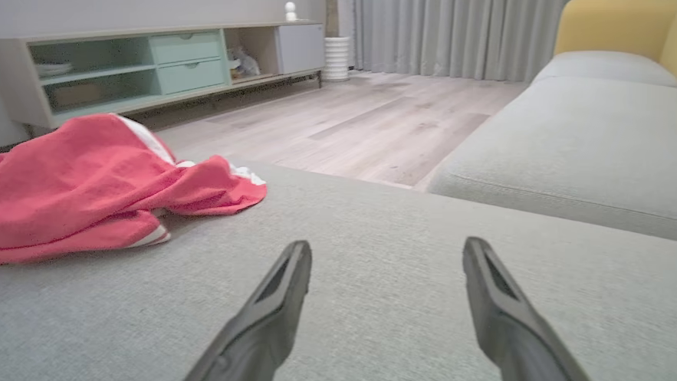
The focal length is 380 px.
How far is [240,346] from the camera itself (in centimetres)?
7.3

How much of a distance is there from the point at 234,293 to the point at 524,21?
12.096 ft

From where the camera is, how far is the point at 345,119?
89.48 inches

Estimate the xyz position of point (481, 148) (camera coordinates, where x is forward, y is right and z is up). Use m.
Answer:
(0.651, 0.252, 0.075)

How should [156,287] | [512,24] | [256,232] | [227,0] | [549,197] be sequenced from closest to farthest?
[156,287]
[256,232]
[549,197]
[227,0]
[512,24]

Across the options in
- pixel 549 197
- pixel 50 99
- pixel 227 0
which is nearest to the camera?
pixel 549 197

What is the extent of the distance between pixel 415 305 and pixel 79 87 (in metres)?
2.326

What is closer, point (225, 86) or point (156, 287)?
point (156, 287)

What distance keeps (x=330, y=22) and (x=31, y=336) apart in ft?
11.627

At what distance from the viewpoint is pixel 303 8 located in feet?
11.214

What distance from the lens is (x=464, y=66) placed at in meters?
3.579

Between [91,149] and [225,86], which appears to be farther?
[225,86]

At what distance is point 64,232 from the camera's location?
326mm

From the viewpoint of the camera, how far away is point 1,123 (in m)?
1.877

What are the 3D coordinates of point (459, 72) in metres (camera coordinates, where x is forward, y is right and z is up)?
(3.621, 1.168, 1.139)

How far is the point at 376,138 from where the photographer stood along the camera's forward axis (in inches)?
76.30

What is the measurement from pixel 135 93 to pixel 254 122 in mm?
648

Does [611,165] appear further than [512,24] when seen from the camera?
No

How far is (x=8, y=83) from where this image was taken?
1.768m

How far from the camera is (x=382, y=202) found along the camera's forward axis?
0.418 m

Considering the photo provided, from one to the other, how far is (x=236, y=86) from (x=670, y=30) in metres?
2.584

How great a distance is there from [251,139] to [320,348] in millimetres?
1844

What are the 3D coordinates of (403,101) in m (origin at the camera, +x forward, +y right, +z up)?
(2.708, 0.466, 0.632)
